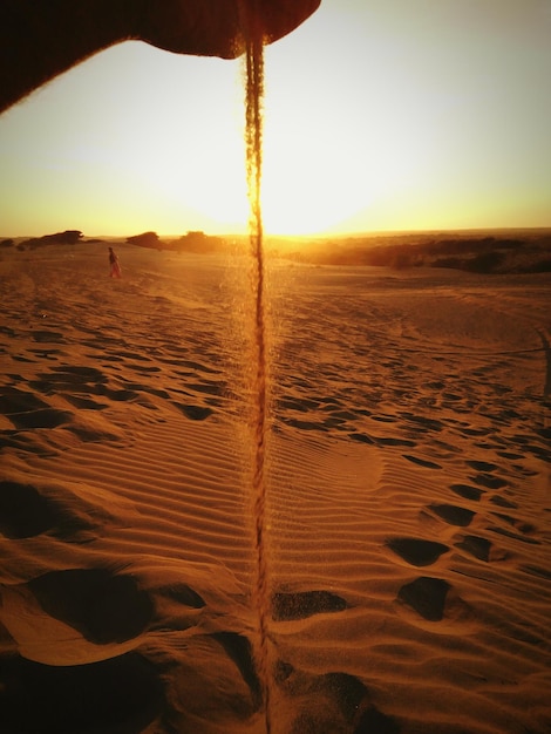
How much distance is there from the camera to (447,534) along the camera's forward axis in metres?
2.90

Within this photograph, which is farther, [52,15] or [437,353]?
[437,353]

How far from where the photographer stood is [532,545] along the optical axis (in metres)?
2.90

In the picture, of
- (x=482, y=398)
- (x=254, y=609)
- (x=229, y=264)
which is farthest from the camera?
(x=229, y=264)

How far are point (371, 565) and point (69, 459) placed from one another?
2.14 metres

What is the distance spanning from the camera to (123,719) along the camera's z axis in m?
1.43

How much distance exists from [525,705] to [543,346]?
1072 centimetres

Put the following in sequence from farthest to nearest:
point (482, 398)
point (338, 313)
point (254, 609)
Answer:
point (338, 313), point (482, 398), point (254, 609)

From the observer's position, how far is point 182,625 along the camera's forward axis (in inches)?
72.3

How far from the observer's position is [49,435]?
320 cm

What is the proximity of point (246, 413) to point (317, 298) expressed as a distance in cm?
1299

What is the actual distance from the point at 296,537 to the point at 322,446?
1606mm

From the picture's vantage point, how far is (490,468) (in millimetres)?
4172

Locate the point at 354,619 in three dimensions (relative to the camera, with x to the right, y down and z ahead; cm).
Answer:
(38, 122, 203)

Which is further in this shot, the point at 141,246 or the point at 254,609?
the point at 141,246

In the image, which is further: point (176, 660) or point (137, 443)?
point (137, 443)

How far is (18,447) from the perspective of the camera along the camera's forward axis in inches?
117

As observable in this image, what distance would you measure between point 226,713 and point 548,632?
1.68 m

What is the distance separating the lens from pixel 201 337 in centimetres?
836

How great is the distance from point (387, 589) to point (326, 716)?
84cm

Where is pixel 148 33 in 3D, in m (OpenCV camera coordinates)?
(-0.35, -0.92, 1.16)

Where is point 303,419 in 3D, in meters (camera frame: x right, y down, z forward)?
(0.32, 0.60, 4.82)

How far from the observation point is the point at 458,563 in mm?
2572
